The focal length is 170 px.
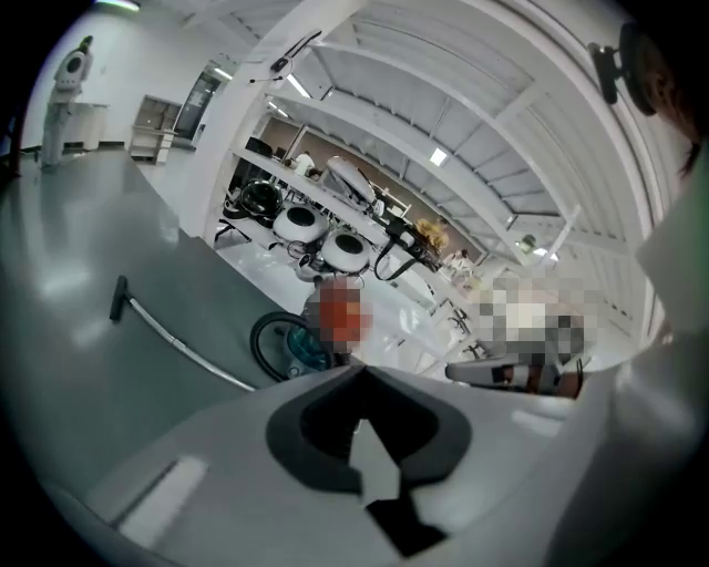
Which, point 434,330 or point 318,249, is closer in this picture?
point 318,249

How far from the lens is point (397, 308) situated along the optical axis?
49.57 inches

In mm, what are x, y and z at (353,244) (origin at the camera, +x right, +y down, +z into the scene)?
(-28, -244, 1033)

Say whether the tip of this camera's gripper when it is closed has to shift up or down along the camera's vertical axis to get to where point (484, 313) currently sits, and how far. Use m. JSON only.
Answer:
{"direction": "down", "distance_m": 0.150}

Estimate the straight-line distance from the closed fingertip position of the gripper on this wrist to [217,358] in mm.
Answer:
852

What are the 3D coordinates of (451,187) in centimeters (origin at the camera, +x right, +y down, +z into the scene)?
(44.3, -45.5, 67.4)

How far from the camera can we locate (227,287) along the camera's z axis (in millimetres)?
900

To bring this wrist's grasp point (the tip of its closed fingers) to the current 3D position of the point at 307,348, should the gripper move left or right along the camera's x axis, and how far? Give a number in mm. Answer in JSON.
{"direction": "left", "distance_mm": 241}

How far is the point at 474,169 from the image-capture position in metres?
1.038

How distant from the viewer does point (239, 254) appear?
4.621 ft

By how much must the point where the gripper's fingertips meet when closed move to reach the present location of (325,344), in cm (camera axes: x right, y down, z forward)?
(-13.9, 19.2, 51.7)

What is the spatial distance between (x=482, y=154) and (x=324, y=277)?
133.3 cm

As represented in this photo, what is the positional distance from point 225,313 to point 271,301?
32.2 centimetres

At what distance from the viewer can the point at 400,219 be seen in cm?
91.9

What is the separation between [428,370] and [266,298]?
129.0 cm

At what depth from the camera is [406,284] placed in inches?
64.11

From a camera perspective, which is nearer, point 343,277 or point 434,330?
point 343,277

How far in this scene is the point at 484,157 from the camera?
82.1cm

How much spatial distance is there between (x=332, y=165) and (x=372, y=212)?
18.53 inches

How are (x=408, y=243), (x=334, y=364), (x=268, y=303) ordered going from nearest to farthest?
(x=334, y=364) → (x=408, y=243) → (x=268, y=303)

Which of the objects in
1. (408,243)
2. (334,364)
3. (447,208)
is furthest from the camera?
(447,208)

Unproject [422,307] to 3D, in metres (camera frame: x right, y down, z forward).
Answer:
(0.644, 0.247, 1.607)

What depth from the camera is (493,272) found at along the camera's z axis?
1083 millimetres

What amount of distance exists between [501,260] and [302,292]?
1.749 metres

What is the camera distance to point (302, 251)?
0.998 m

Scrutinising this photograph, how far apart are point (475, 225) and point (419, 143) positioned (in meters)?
0.807
